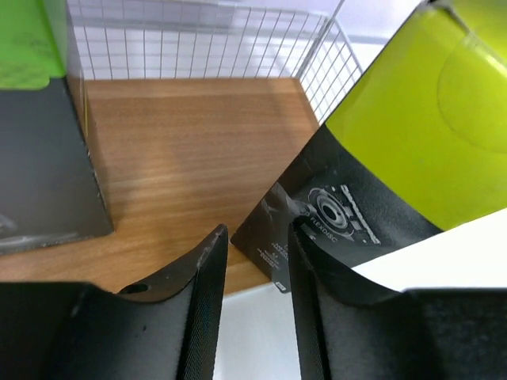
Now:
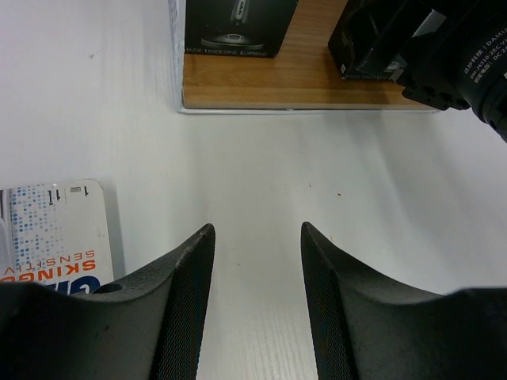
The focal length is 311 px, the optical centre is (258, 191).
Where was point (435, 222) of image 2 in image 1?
out of view
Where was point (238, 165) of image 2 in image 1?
out of view
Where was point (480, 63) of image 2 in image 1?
moved
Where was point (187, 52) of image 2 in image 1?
out of view
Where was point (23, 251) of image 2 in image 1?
out of view
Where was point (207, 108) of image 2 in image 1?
out of view
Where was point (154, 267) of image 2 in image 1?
on the gripper
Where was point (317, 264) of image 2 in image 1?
on the gripper
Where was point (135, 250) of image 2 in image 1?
out of view
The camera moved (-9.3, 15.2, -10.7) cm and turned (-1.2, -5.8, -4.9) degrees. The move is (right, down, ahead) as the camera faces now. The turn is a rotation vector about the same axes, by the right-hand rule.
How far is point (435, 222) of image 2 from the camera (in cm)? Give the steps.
In image 1: out of view, so can't triangulate
Depth by eye ≈ 30.2 cm
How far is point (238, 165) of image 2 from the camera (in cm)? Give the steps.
In image 1: out of view, so can't triangulate
Depth by eye ≈ 27.4 cm
